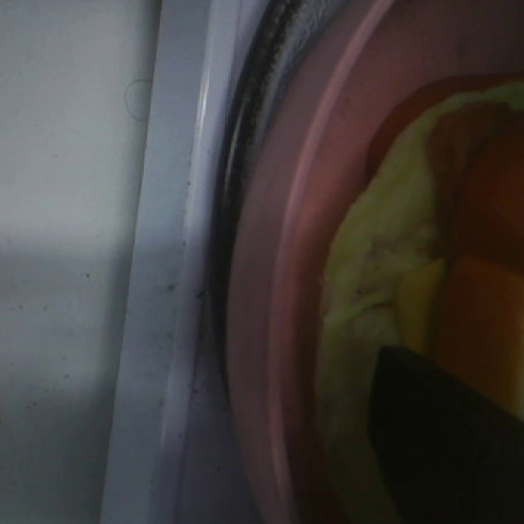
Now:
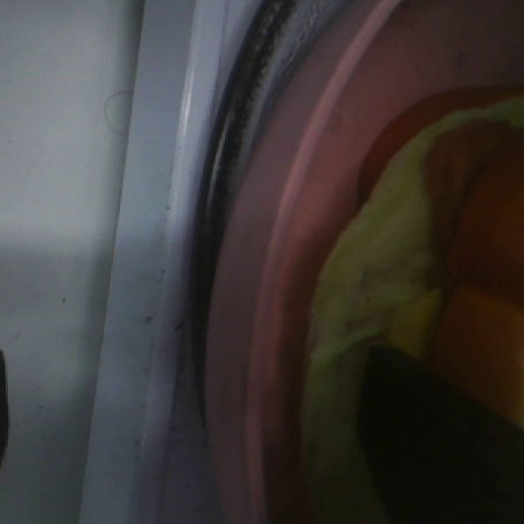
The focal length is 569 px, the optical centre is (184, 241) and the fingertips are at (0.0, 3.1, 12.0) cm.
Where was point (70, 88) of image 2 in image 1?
[92, 77]
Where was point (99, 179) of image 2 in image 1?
[120, 162]
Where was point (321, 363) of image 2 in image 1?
[333, 327]
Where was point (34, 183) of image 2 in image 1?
[59, 166]
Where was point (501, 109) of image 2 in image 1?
[500, 92]
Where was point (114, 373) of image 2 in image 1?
[138, 339]
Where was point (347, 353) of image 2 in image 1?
[358, 317]
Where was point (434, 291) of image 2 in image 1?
[438, 260]
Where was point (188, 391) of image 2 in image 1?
[208, 355]
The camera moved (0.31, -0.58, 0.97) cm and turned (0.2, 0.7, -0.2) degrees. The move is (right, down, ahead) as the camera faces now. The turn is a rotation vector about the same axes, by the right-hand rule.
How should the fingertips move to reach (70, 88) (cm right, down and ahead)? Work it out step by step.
Same point in image 1: (92, 77)
Lens distortion: small
Without the rotation = (92, 77) rotated by (-0.2, -0.7, 0.2) degrees = (86, 78)
Shift in x = 86 − 70 = 16 px
Pixels from centre = 86 − 184 = -98 px
Depth = (focal length × move right − pixels from centre × move ahead) / shift = (569 × 0.31 − (-98) × 0.97) / 16 = (176.39 − (-95.06)) / 16 = 271.45 / 16 = 17.0 cm
Right of the camera = (x − centre x) × depth / focal length = (70 − 184) × 17.0 / 569 = -3.4 cm
Down from the camera = (y − centre y) × depth / focal length = (88 − 241) × 17.0 / 569 = -4.6 cm
Offset = (right, down, depth) − fingertips = (-3.4, -4.6, 17.0) − (0.0, 3.1, 12.0) = (-3.4, -7.7, 5.0) cm
Between the fingers? no
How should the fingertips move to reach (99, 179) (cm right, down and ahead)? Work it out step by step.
Same point in image 1: (120, 162)
Lens distortion: small
Without the rotation = (120, 162) rotated by (-0.2, -0.7, 0.2) degrees = (113, 164)
Shift in y = 164 − 179 = -15 px
Pixels from centre = 164 − 241 = -77 px
Depth = (focal length × move down − pixels from centre × move ahead) / shift = (569 × (-0.58) − (-77) × 0.97) / (-15) = (-330.02 − (-74.69)) / (-15) = -255.33 / (-15) = 17.0 cm
Right of the camera = (x − centre x) × depth / focal length = (99 − 184) × 17.0 / 569 = -2.5 cm
Down from the camera = (y − centre y) × depth / focal length = (179 − 241) × 17.0 / 569 = -1.9 cm
Offset = (right, down, depth) − fingertips = (-2.5, -1.9, 17.0) − (0.0, 3.1, 12.0) = (-2.5, -5.0, 5.0) cm
Between the fingers? no
